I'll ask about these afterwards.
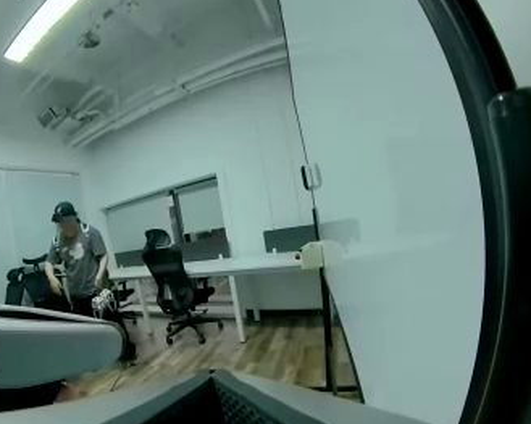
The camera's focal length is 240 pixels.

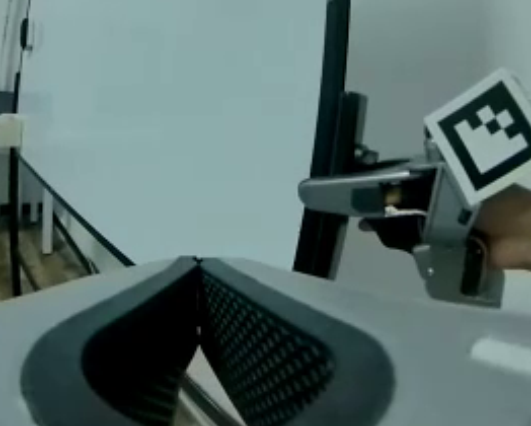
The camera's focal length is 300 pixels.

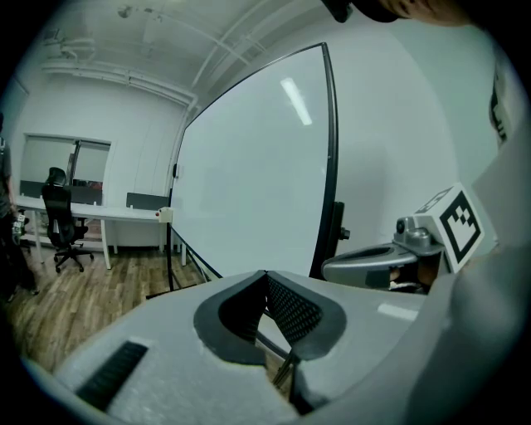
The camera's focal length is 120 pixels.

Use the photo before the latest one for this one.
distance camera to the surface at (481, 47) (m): 0.5
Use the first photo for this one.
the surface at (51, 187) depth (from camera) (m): 2.6
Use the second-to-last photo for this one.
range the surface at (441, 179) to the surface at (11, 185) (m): 1.3
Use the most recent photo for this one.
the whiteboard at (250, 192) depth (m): 0.4
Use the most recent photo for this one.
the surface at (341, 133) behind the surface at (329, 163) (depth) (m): 0.3
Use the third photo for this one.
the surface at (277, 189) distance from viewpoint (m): 0.3
